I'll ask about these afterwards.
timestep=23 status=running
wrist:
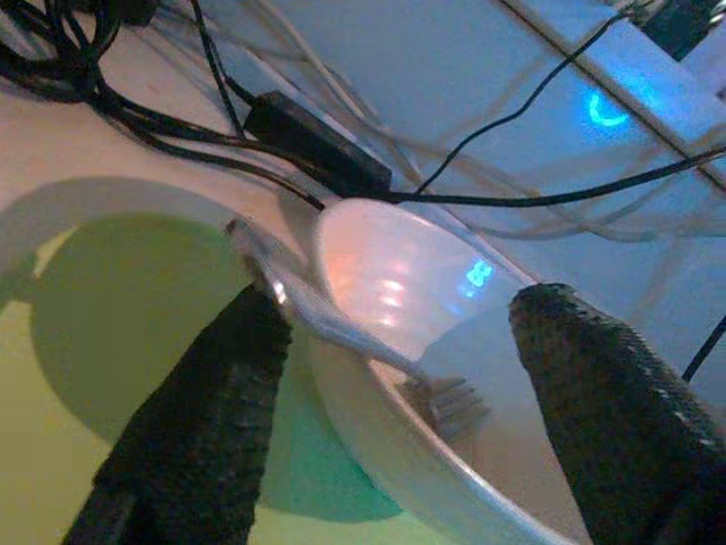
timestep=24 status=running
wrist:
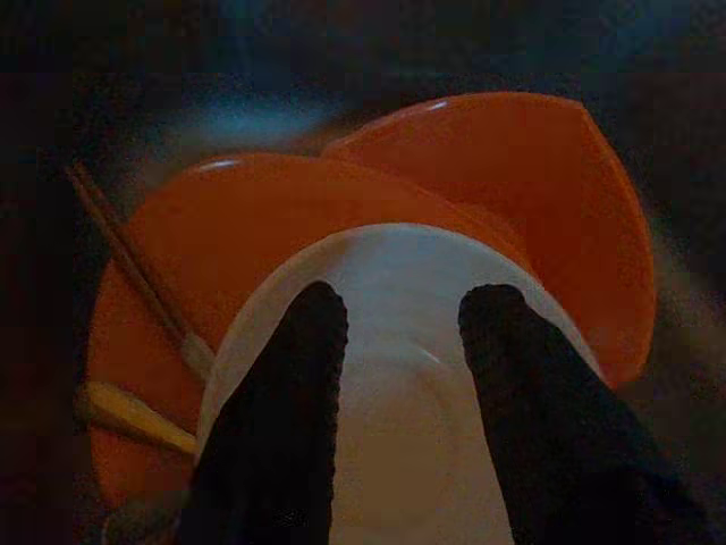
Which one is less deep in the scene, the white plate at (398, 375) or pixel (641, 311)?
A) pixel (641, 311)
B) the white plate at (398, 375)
B
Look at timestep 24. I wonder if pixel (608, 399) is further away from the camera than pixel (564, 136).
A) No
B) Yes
A
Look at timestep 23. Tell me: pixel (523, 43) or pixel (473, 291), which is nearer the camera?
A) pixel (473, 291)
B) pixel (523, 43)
A
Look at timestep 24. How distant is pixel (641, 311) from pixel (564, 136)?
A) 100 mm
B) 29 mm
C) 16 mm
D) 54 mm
A
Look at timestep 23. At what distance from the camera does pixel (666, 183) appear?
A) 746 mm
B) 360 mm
B
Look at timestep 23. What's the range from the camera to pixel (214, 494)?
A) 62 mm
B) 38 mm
A
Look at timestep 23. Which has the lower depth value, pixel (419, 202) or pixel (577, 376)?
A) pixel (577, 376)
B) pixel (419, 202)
A
